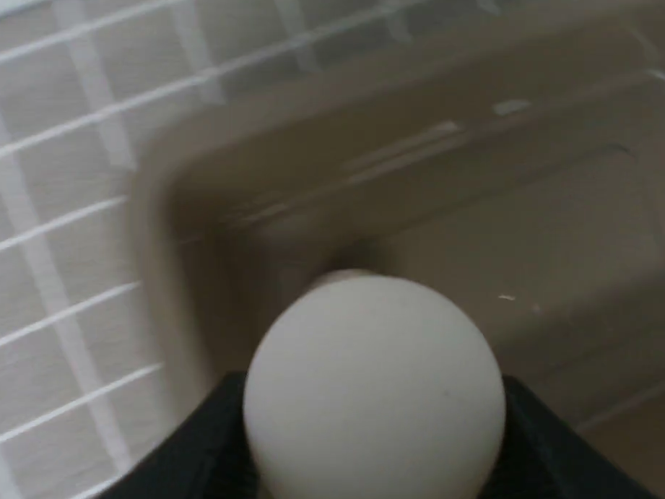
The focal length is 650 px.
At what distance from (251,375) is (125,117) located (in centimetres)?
21.5

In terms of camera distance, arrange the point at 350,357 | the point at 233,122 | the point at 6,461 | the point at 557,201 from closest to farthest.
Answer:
the point at 350,357, the point at 233,122, the point at 6,461, the point at 557,201

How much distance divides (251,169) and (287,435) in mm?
193

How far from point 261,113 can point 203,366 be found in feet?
0.291

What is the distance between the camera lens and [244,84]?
0.299m

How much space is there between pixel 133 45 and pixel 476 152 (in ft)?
0.534

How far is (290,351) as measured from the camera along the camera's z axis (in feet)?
0.347

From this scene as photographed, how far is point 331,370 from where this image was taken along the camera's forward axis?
0.101 metres

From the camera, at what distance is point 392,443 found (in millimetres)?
94

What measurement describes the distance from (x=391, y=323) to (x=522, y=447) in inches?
1.11

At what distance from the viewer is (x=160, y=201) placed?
0.222 metres

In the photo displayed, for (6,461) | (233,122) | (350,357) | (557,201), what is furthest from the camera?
(557,201)

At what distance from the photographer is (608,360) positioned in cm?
31.5

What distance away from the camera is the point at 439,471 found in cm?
9.3

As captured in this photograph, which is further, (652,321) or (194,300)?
(652,321)

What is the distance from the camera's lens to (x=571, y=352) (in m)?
0.313

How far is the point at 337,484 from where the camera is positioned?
0.092 metres

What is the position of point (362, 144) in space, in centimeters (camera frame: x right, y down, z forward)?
(1.3, -4.7, 29.5)

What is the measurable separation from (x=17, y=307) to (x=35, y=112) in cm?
8.4

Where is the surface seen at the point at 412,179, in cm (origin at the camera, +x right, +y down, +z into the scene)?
(3.8, -3.3, 30.4)

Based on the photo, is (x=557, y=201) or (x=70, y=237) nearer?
(x=70, y=237)

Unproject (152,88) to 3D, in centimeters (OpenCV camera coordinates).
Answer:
(-8.0, -7.1, 29.4)

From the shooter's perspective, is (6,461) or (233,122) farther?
(6,461)
